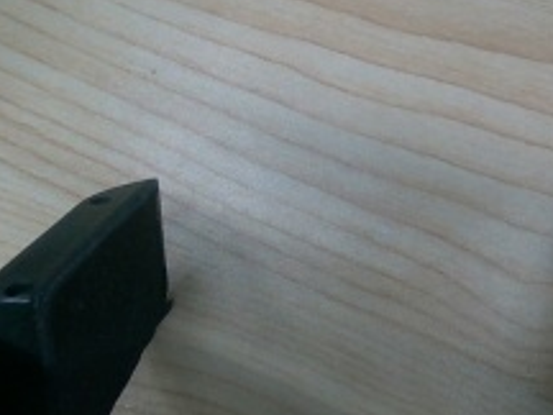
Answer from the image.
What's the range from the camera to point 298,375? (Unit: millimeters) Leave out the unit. 96
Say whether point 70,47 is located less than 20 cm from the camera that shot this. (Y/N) Y
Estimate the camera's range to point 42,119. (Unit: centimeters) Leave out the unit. 12.5
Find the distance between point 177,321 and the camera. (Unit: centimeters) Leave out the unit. 10.2
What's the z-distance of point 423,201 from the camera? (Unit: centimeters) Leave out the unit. 10.7
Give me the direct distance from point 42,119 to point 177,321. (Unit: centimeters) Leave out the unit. 5.6
